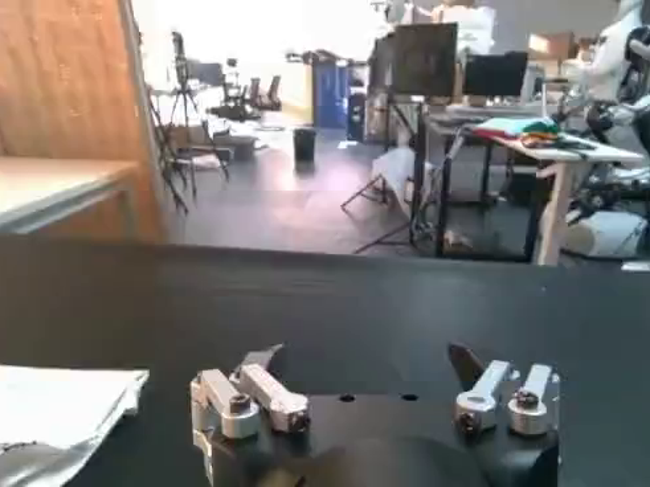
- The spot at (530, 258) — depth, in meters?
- I'd say 2.437 m.
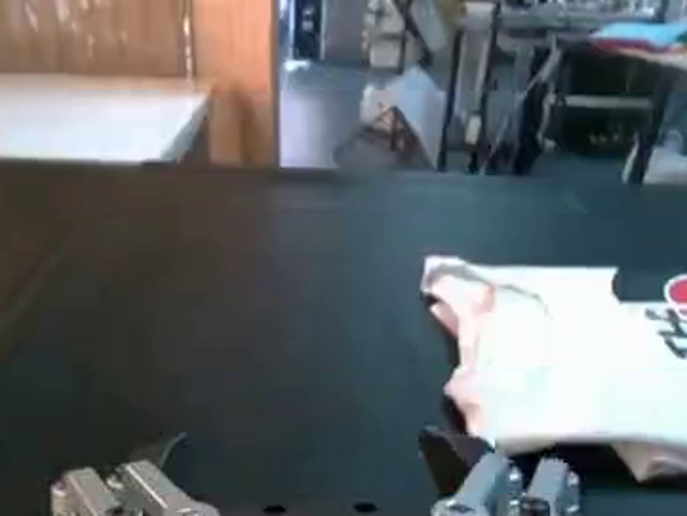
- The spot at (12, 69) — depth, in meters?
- I'd say 1.413 m.
